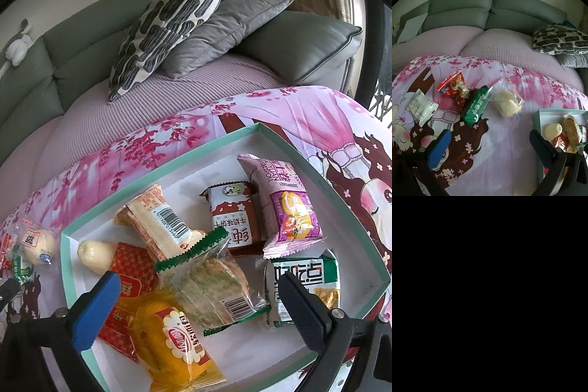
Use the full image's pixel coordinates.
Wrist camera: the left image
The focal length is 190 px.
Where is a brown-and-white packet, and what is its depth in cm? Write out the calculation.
Pixel: (233, 216)
Opposite edges: (211, 223), (256, 216)
Apparent span = √((256 − 211)² + (223 − 216)²) = 46 px
Physical span ≈ 3.9 cm
Depth = focal length × physical span / apparent span = 190 × 3.9 / 46 = 16.1 cm
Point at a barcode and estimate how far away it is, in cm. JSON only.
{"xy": [160, 221], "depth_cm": 15.9}
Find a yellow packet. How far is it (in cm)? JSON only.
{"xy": [177, 336], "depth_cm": 11.2}
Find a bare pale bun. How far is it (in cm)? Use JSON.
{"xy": [95, 254], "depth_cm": 17.2}
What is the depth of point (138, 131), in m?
0.297
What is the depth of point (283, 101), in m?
0.257
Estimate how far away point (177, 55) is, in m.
0.316
